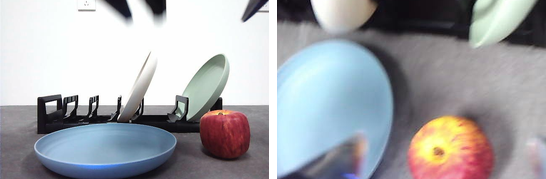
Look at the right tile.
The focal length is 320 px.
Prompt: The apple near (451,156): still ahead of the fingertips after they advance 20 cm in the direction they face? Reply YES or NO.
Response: NO

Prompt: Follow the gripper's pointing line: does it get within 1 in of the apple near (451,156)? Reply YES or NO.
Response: NO

